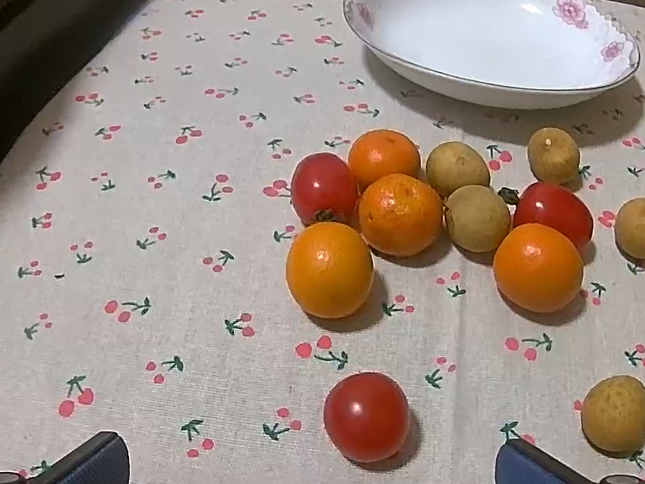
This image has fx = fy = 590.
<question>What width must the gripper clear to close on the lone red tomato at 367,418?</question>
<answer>2.7 centimetres</answer>
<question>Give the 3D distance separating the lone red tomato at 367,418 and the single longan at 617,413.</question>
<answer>8.5 centimetres</answer>
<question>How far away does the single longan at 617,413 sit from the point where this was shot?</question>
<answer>17.8 centimetres</answer>
